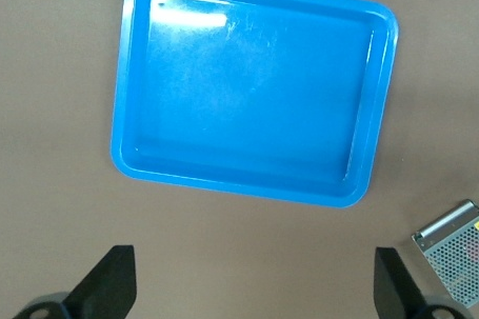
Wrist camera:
Operator: I'm teleoperating. How do I nudge the gripper in its own frame to get to the blue tray at [252, 84] (m)?
Robot: left by 0.027 / up by 0.069 / forward by 0.375
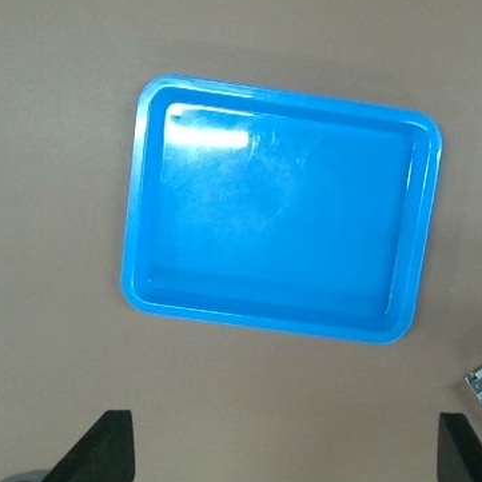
Operator: I'm teleoperating. How do I nudge the gripper in its own frame to get to the blue tray at [279, 211] (m)?
Robot: left by 0.035 / up by 0.062 / forward by 0.443
